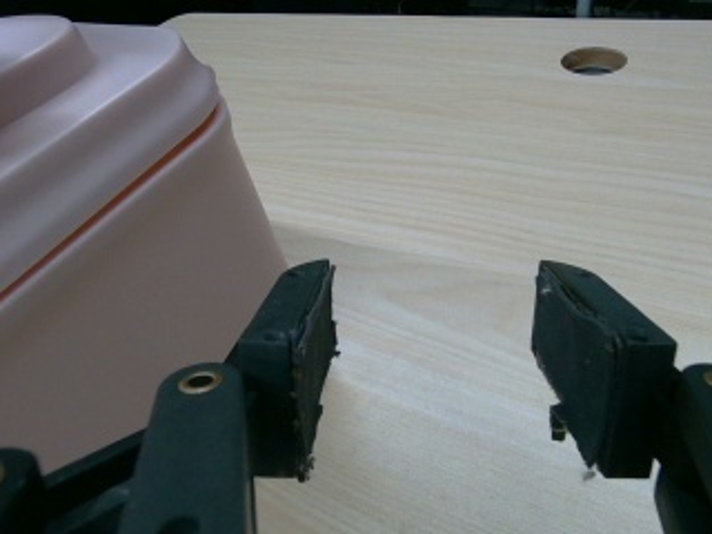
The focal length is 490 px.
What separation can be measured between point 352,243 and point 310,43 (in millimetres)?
317

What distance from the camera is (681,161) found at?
0.272 m

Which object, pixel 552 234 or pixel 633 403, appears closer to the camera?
pixel 633 403

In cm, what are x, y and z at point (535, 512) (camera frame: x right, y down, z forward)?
(6.3, 8.7, 16.6)

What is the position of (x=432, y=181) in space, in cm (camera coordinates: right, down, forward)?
(4.9, -5.5, 30.6)

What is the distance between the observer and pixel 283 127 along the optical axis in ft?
1.277

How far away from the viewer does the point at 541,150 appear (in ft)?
1.001

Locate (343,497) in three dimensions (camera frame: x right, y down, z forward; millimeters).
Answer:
(-4, 87, 184)

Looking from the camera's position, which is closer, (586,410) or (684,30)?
(586,410)

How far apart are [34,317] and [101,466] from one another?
0.053 m

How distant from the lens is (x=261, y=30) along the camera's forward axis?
1.838ft

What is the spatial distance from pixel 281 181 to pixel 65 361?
9.42 inches

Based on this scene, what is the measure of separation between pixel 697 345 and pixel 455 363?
0.102 metres

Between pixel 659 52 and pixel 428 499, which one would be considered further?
pixel 659 52

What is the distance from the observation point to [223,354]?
0.159 meters

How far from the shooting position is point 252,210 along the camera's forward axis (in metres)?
0.156

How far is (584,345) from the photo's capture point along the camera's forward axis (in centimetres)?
7.7

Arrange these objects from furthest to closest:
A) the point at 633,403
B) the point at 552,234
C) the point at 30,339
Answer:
1. the point at 552,234
2. the point at 30,339
3. the point at 633,403

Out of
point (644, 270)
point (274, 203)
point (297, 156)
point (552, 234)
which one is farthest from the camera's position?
point (297, 156)

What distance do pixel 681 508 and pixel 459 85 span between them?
370 mm

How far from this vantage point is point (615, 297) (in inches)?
3.17

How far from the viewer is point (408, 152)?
13.12 inches

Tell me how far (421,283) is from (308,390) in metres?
0.174
